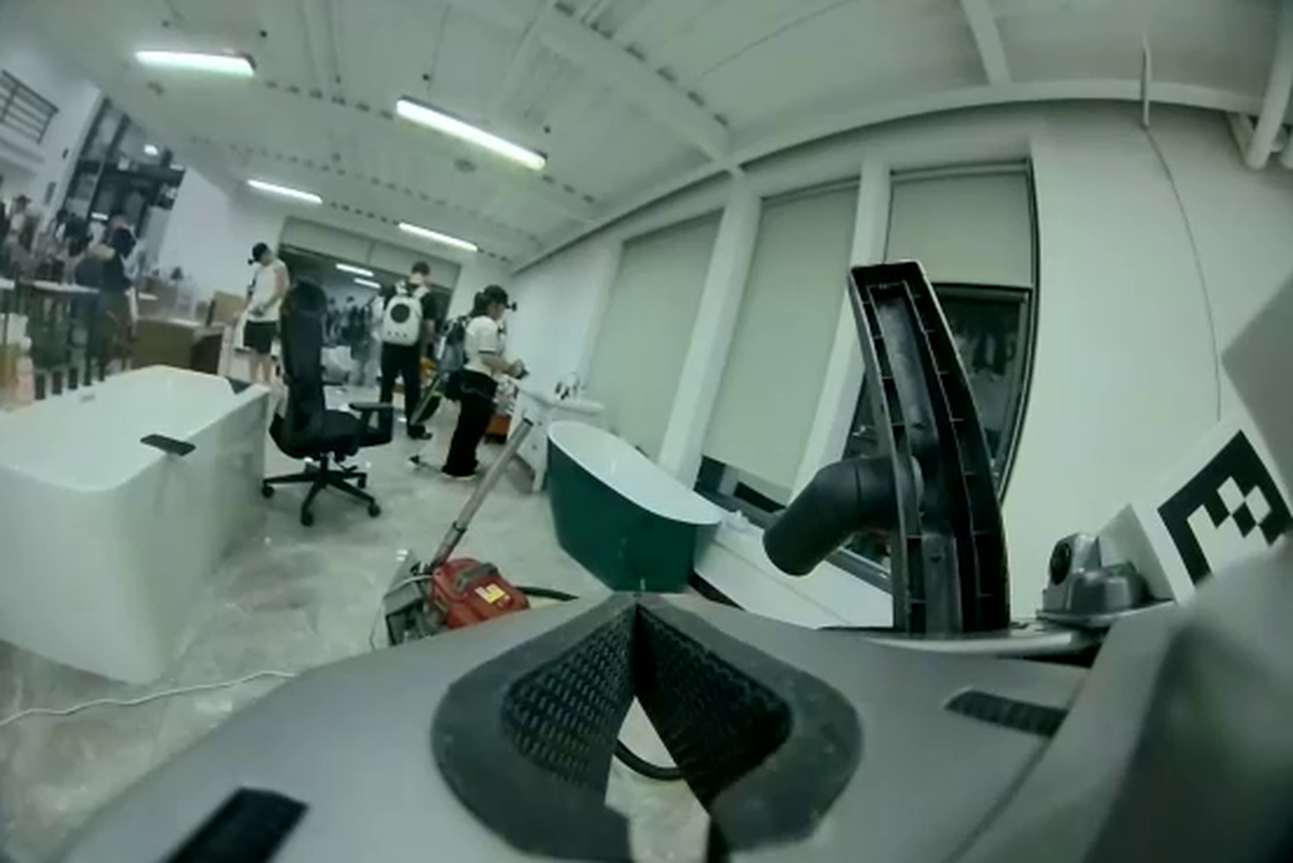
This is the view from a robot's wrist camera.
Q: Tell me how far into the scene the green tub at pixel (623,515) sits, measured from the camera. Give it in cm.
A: 166 centimetres
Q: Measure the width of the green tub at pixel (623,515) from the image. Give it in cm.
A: 97 centimetres
